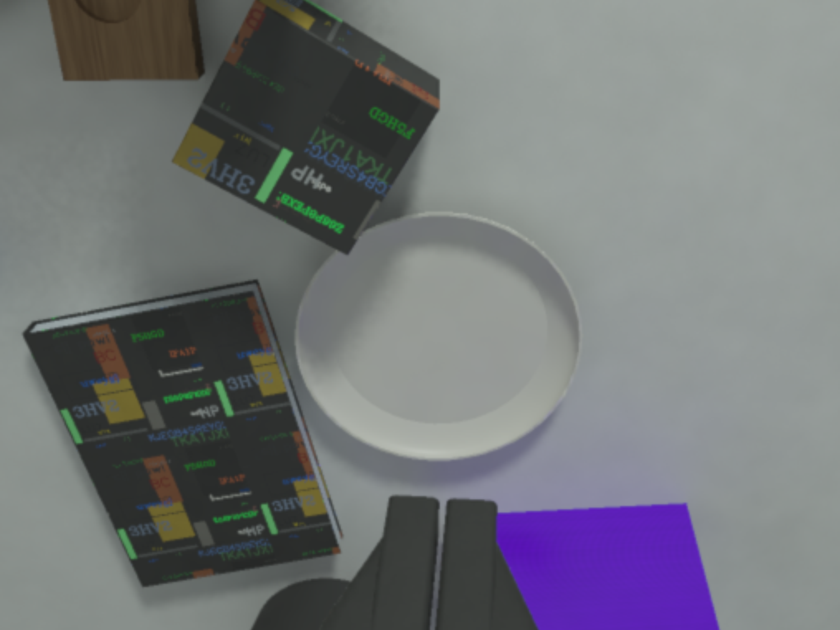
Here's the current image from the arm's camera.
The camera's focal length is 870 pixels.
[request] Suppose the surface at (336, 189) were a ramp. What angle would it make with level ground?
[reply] approximately 0 degrees
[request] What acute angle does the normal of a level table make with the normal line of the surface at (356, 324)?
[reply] approximately 0 degrees
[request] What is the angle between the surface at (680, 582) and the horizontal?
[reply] approximately 74 degrees
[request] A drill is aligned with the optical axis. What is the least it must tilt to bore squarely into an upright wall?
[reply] approximately 61 degrees
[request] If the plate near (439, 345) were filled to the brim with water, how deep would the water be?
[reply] approximately 1.2 centimetres
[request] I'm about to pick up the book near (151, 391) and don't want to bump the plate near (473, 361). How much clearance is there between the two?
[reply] approximately 1.2 centimetres
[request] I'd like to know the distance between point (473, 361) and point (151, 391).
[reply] approximately 18.7 centimetres
